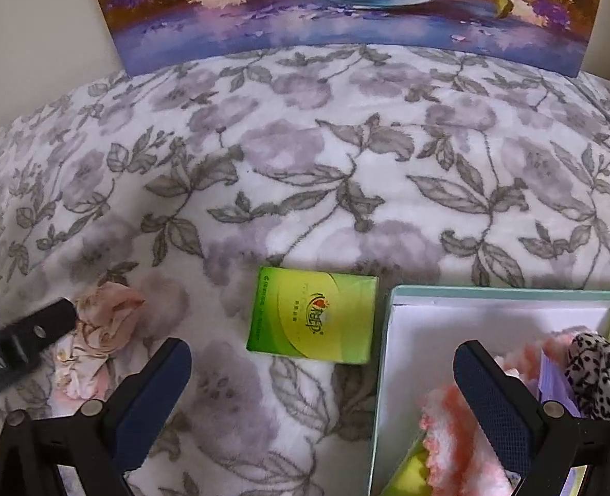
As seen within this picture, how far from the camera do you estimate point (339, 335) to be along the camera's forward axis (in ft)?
0.49

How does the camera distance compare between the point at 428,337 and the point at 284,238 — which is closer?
the point at 428,337

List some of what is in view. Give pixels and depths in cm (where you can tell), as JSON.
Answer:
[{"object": "pink knitted cloth", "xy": [458, 451], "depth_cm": 11.0}, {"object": "teal box", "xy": [535, 296], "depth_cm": 14.5}, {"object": "leopard scrunchie", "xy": [596, 364]}, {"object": "green packet", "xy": [314, 315], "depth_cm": 15.6}]

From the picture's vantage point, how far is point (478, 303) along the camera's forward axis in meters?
0.16

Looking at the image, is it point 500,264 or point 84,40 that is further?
point 84,40

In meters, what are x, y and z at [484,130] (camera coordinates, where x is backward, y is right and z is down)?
(-0.221, 0.150, -0.099)

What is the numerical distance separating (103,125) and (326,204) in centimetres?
28.0

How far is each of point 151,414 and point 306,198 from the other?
0.17 m

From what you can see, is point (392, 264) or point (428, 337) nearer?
point (428, 337)

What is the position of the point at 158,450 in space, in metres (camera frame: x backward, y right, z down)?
(-0.153, -0.093, 0.126)

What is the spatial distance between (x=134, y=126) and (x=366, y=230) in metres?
0.26

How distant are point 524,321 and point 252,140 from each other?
0.738 ft

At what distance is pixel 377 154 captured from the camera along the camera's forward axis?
8.66 inches

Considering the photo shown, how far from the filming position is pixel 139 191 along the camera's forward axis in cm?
21.9

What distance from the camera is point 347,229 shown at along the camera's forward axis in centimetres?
19.8

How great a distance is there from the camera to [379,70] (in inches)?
10.40

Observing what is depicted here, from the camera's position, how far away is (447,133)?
0.719ft

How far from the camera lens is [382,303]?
0.575 feet
